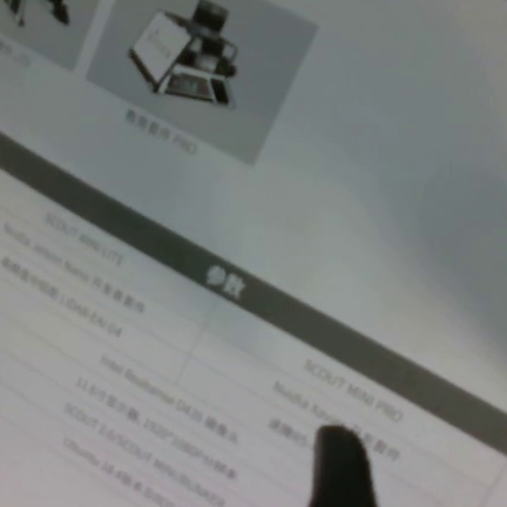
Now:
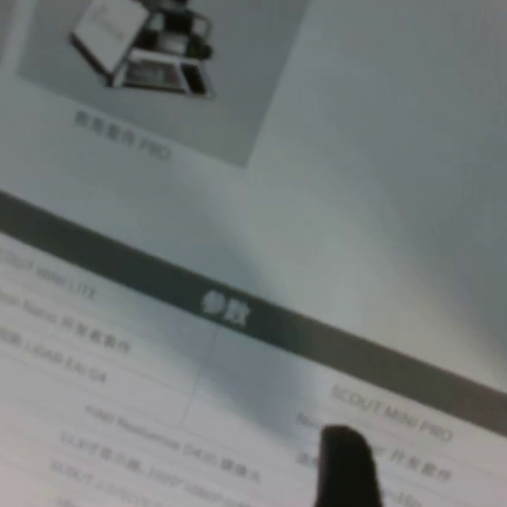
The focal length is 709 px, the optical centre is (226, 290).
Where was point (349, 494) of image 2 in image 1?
on the gripper
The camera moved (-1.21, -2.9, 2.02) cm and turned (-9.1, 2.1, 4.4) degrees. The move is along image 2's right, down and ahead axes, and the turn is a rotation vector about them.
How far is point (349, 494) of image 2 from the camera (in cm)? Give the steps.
In image 1: it moves with the camera, so can't triangulate
Depth by eye: about 9.3 cm
